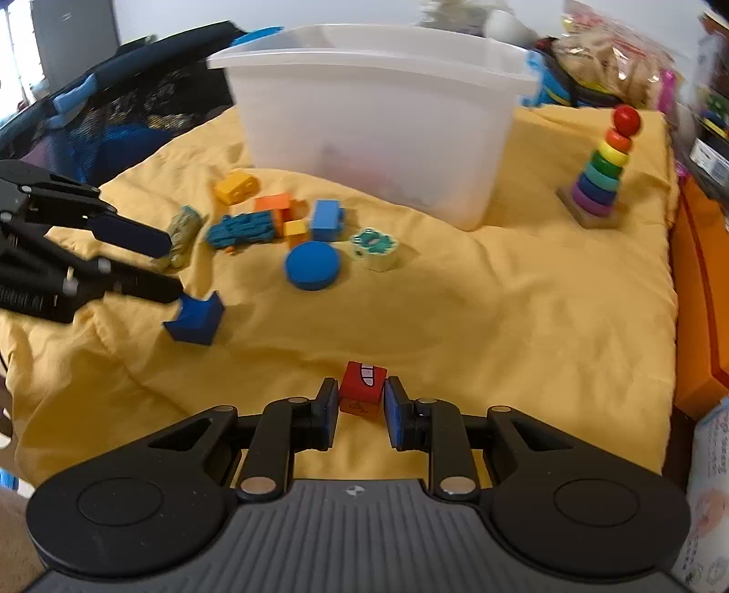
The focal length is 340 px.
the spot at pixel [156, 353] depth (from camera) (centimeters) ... 18.0
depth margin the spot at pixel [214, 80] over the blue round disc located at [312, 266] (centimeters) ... 55.1
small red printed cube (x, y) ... [362, 390]
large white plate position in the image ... not in frame
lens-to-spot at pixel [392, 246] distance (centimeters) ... 21.6
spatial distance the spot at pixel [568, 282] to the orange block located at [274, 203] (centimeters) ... 22.5
